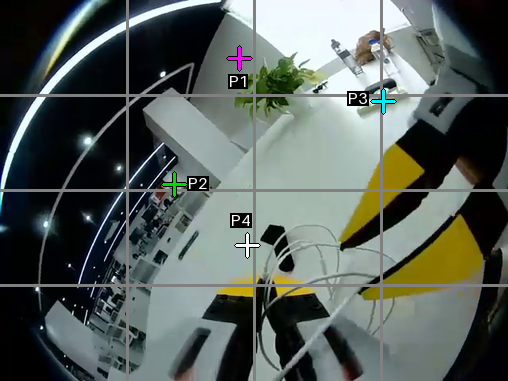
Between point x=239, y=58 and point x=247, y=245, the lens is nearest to point x=247, y=245.
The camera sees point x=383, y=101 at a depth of 10.3 inches.
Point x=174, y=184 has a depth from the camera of 190.6 inches.
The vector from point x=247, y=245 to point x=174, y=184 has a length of 209.8 inches.
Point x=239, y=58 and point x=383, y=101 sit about 104.8 inches from each other.
